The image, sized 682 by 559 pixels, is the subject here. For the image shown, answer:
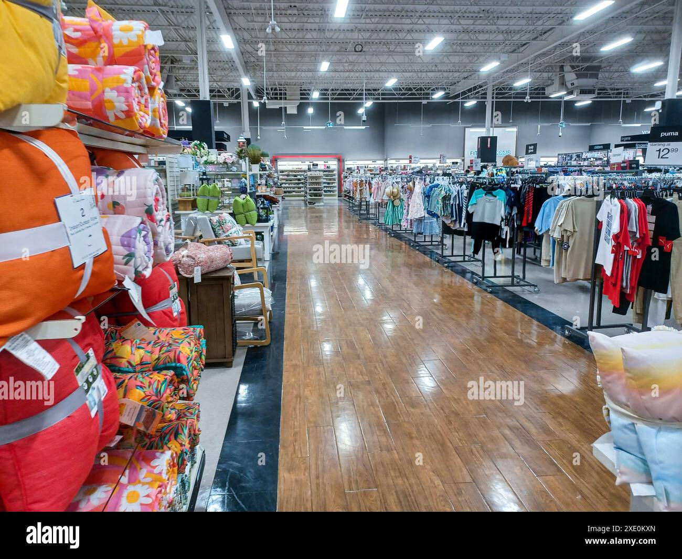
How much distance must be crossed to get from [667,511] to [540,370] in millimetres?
2944

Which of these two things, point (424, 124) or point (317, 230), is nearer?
point (317, 230)

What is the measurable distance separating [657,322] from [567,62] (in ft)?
54.7

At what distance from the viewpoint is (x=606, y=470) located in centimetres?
253

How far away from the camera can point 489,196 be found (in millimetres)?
6242

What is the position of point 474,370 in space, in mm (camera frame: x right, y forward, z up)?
(1098, 3896, -751)

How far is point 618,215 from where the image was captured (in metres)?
3.98

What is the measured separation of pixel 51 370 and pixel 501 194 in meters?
6.04

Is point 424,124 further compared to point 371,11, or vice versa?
point 424,124

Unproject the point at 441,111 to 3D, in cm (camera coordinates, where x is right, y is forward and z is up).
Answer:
(538, 2522, 897)

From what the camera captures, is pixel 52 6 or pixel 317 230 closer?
pixel 52 6

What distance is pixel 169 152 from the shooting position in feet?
6.57

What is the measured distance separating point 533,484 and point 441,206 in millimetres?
5930

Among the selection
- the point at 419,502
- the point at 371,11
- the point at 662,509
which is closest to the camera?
the point at 662,509

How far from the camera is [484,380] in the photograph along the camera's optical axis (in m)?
3.70

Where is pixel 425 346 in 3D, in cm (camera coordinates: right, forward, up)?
(80, 448, -64)

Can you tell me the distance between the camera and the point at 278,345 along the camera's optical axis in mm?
4547

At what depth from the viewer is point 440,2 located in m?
11.7

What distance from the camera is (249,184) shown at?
839cm

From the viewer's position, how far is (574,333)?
15.3ft

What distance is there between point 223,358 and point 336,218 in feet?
41.9

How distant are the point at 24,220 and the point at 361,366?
11.1 feet

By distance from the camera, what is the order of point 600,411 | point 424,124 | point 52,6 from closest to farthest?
point 52,6
point 600,411
point 424,124
